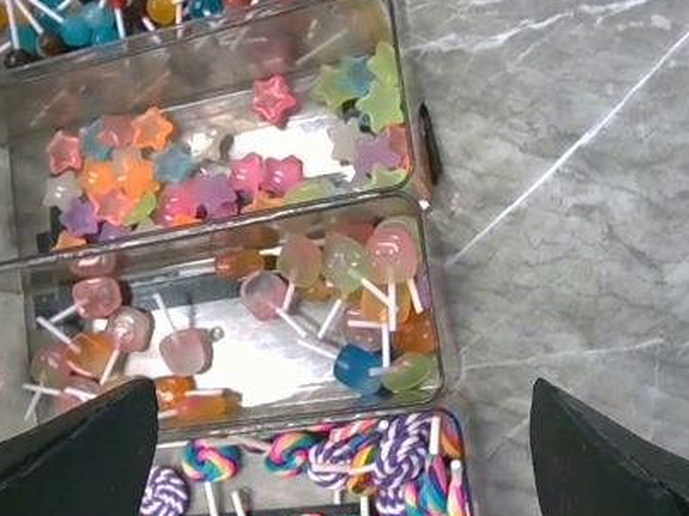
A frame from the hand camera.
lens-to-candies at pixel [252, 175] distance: 0.326 m
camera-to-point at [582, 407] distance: 0.121 m
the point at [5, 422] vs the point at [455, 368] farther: the point at [5, 422]
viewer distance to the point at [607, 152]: 0.287 m
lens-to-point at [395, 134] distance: 0.302 m
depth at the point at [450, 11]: 0.312 m
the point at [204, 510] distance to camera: 0.318 m
